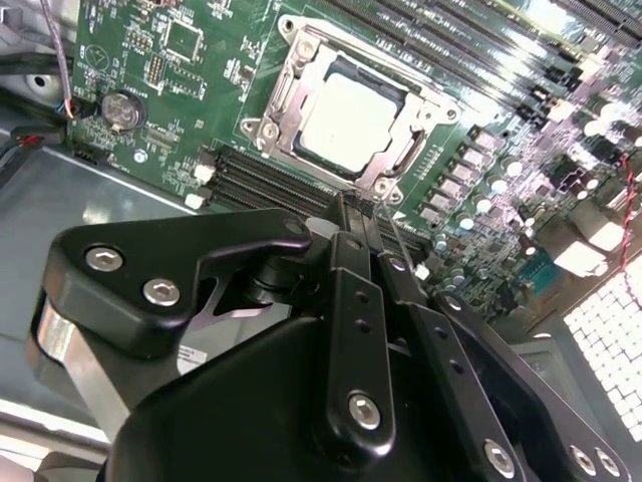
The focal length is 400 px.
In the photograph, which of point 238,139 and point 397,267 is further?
point 238,139

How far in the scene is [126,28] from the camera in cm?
19.7

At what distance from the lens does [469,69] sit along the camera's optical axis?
194 millimetres

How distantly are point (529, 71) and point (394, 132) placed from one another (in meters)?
0.070

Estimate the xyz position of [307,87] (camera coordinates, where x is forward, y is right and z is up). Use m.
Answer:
(0.200, -0.006, 0.075)

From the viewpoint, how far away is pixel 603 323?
20.9 cm

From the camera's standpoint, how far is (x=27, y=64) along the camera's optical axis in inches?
8.72

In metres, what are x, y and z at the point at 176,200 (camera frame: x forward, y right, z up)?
(0.249, -0.090, 0.023)

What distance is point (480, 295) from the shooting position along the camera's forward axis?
277 mm

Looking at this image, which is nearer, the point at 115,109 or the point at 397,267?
the point at 397,267

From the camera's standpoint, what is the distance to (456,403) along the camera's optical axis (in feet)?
0.249

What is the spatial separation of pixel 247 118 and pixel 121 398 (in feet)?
0.587

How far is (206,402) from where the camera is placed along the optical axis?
6.3cm

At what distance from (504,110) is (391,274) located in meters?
0.134

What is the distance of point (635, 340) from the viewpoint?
19.0 cm

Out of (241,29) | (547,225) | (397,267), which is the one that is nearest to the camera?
(397,267)

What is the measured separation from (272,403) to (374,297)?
40mm

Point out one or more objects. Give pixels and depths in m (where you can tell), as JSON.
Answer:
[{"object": "thin metal rod", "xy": [401, 235]}, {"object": "cpu cover", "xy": [416, 136], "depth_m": 0.213}]
